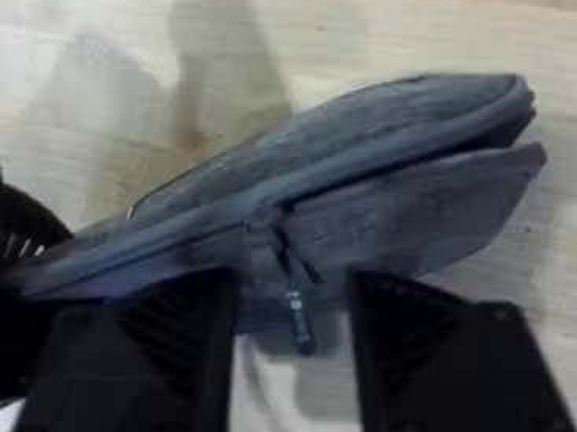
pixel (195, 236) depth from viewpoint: 20.3 cm
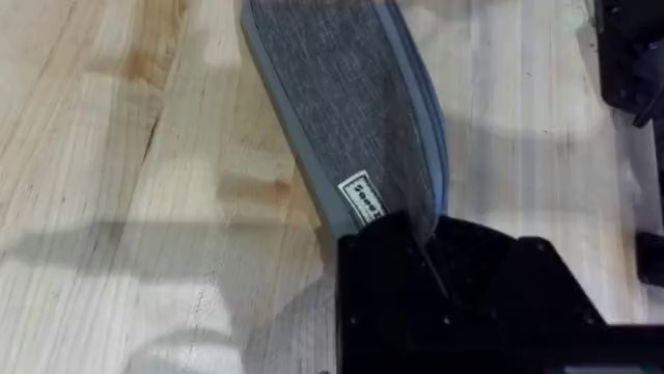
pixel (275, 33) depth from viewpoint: 23.4 cm
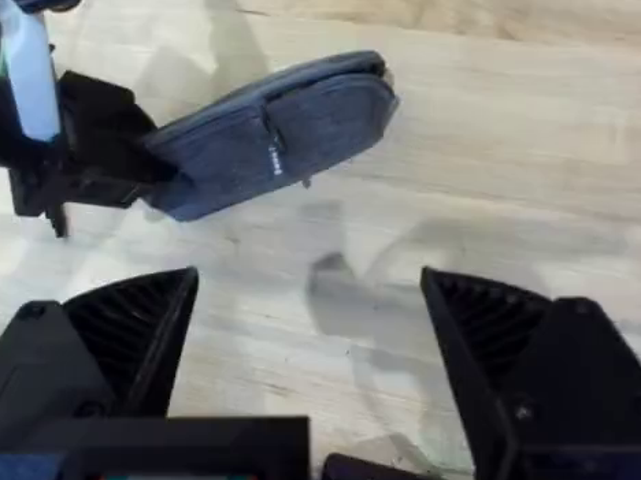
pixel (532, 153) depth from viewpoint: 42.3 cm
